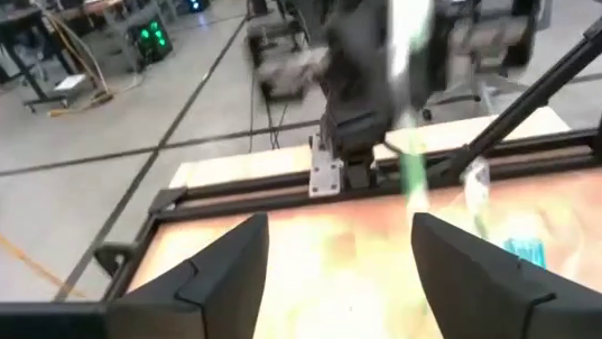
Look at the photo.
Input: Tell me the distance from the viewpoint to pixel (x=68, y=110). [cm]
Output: It's about 387.0 cm away.
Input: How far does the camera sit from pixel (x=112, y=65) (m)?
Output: That's 4.590 m.
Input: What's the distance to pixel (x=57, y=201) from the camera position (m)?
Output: Around 2.456 m.
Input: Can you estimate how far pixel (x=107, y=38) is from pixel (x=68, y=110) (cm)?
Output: My estimate is 115.1 cm.
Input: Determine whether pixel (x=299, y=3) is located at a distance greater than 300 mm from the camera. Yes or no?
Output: yes
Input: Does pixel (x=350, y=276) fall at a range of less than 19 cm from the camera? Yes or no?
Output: no
